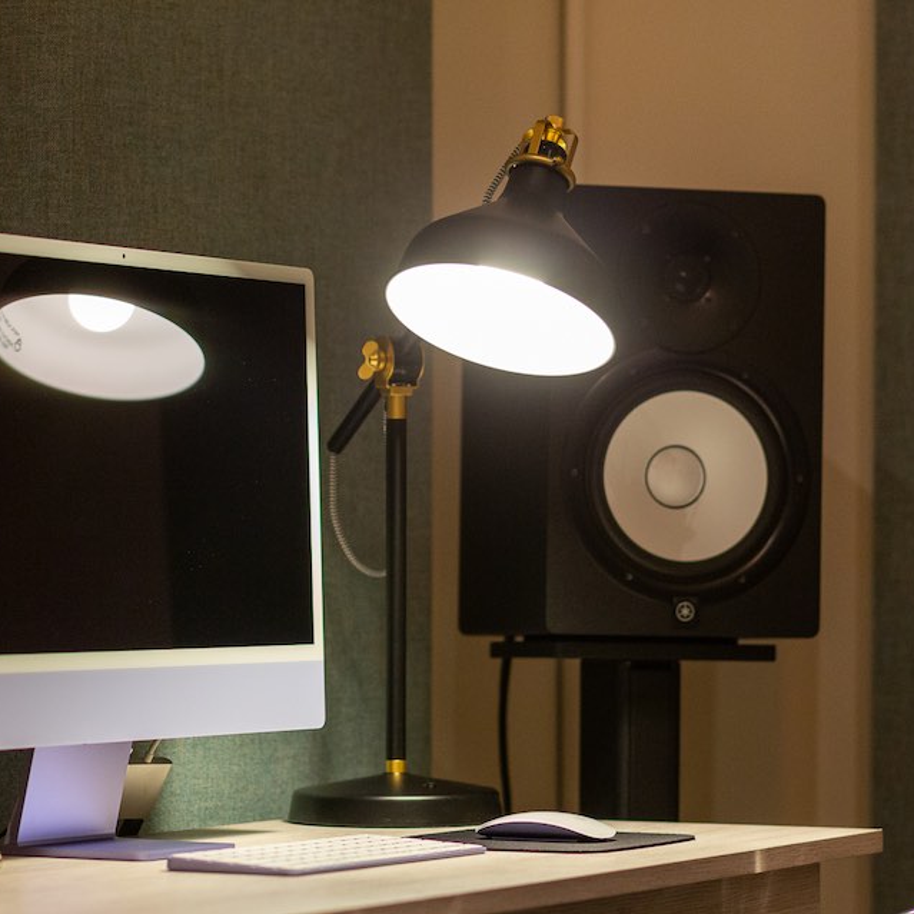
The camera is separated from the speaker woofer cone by 2.46 m.
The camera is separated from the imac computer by 2.10 m.
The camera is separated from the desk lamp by 2.34 m.
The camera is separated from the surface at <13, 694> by 2.02 m.
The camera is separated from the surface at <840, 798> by 2.82 m.
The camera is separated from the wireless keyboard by 2.00 m.
